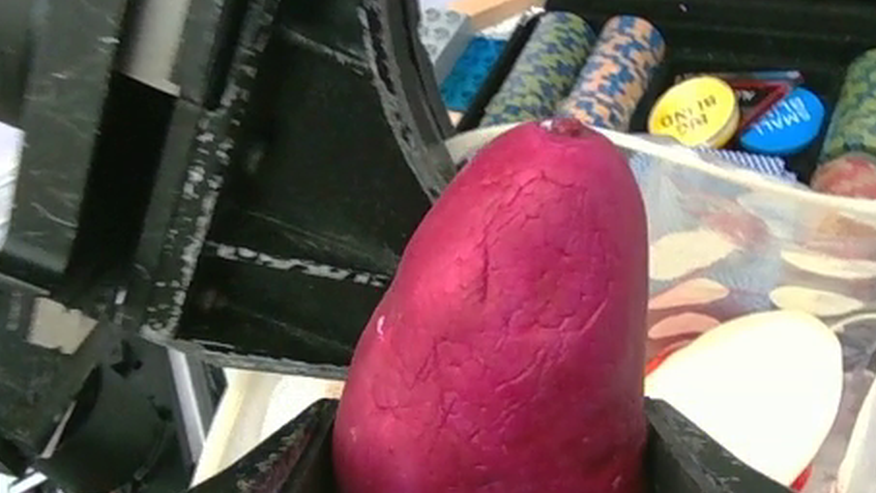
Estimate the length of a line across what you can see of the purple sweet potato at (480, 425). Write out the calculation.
Physical size: about 4.3 cm
Edge pixels: (335, 427), (644, 424)
Apparent size = sqrt((644 - 335)^2 + (427 - 424)^2) = 309 px
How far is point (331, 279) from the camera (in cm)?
16.0
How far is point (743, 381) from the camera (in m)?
0.254
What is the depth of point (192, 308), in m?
0.155
